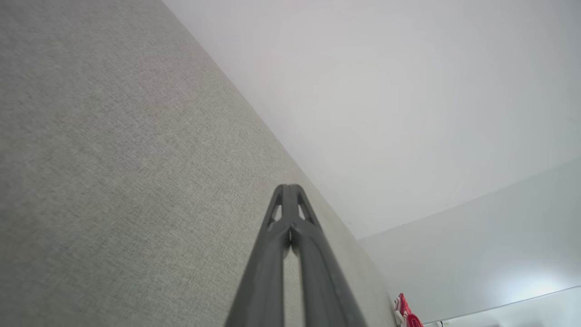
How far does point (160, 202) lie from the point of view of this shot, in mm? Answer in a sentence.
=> The camera is 173 mm from point (160, 202).
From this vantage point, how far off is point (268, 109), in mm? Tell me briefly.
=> Maybe 589 mm.
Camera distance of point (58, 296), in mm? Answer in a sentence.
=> It's roughly 110 mm from the lens.
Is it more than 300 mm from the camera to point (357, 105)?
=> Yes.
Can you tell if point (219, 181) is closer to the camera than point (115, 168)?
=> No.
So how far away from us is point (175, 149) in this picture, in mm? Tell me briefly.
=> Roughly 208 mm from the viewpoint.
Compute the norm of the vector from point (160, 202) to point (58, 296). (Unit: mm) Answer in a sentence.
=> It comes to 77 mm.
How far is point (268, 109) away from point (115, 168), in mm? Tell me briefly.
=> ~457 mm
